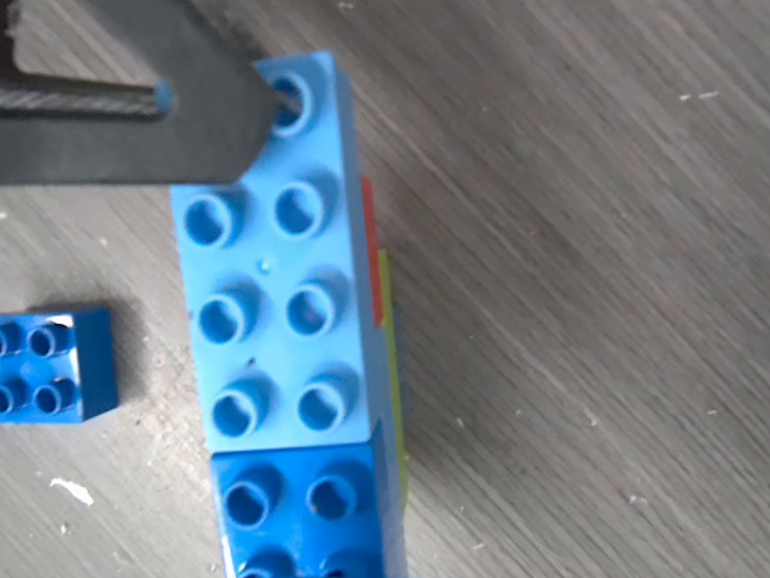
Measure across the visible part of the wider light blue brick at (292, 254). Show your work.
Real span ≈ 3.2 cm
Edge pixels: (182, 269), (367, 244)
Span in the image = √((367 - 182)² + (269 - 244)²) = 187 px
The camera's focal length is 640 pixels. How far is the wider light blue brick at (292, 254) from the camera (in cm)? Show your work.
Distance from the camera = focal length · real span / span in the image = 640 · 3.2 / 187 = 11.0 cm
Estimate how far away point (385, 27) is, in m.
0.18
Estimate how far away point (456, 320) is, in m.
0.19
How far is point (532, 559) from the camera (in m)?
0.19
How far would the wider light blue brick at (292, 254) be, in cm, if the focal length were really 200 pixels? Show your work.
Distance from the camera = focal length · real span / span in the image = 200 · 3.2 / 187 = 3.4 cm
